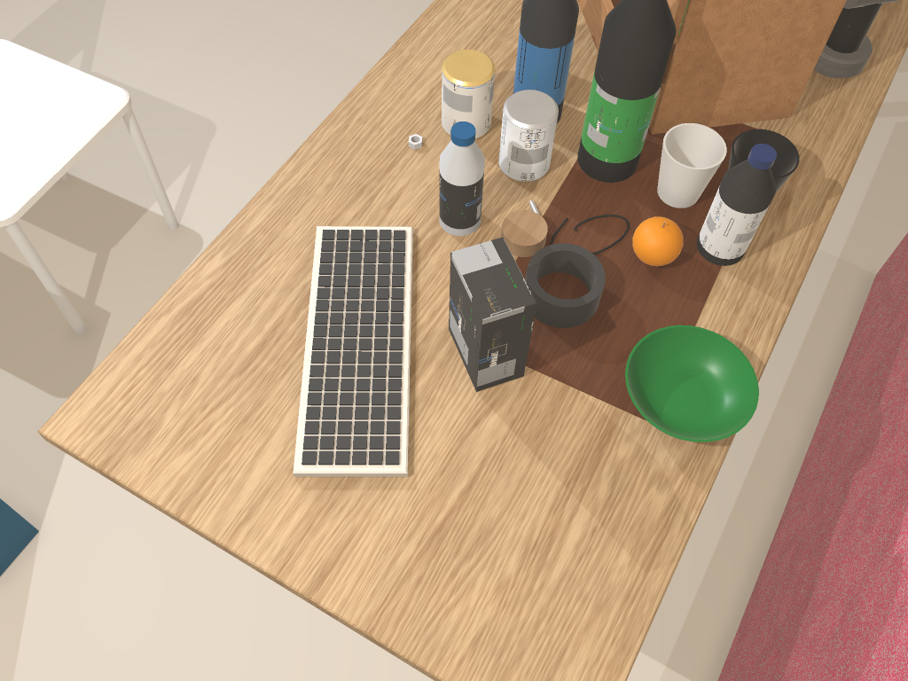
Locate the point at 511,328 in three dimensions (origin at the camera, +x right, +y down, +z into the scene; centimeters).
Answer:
(6.3, -1.3, 94.6)

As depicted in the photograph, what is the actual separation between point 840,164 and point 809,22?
0.219m

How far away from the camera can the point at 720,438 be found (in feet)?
3.196

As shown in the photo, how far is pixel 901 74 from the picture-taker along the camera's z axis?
106.63 inches

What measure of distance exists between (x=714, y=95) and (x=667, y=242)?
10.94 inches

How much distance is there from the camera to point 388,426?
1003mm

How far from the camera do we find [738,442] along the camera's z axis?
2032 millimetres

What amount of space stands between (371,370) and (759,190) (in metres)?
0.518

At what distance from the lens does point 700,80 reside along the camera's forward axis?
120.1 centimetres

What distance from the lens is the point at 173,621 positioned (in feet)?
5.888

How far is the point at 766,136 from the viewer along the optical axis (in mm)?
1182

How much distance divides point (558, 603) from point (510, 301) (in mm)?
327

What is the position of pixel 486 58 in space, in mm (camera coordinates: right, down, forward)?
(45, -393, 1197)

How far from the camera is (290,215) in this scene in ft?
3.890

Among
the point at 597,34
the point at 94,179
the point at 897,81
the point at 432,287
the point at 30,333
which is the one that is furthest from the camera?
the point at 897,81

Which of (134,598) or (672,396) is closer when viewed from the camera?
(672,396)

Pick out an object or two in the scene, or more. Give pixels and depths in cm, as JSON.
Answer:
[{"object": "cylinder", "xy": [524, 232], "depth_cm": 114.5}, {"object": "box", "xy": [490, 313], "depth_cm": 91.2}]

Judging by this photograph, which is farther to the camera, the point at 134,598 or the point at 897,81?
the point at 897,81
